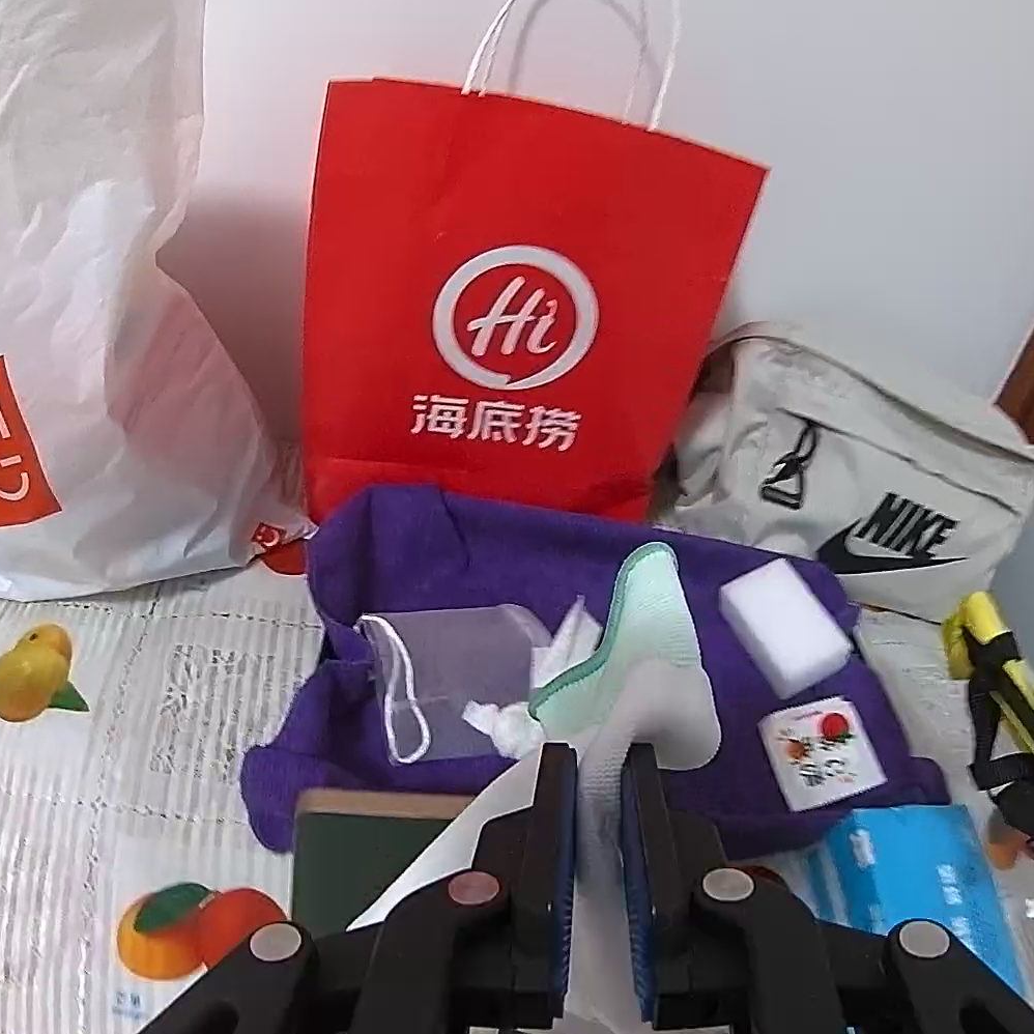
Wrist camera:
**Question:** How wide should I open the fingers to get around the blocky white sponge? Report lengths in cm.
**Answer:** 6

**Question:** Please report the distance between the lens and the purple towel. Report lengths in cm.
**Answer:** 37

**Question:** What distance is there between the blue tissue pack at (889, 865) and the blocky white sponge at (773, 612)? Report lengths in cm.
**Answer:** 18

